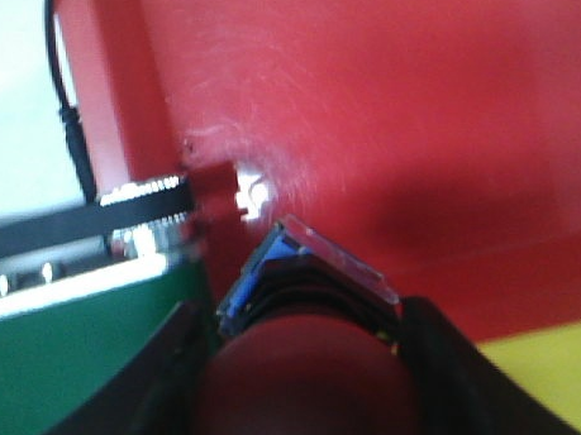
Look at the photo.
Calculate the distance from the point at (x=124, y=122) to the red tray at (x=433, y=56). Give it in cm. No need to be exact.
Around 12 cm.
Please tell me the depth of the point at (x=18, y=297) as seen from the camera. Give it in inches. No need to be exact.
Roughly 7 in from the viewpoint.
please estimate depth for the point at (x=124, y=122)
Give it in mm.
Approximately 213 mm.
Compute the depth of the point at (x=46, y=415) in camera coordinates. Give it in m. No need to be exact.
It's about 0.18 m away.
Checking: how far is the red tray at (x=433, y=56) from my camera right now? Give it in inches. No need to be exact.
Somewhere near 9 in.
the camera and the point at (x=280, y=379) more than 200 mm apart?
no
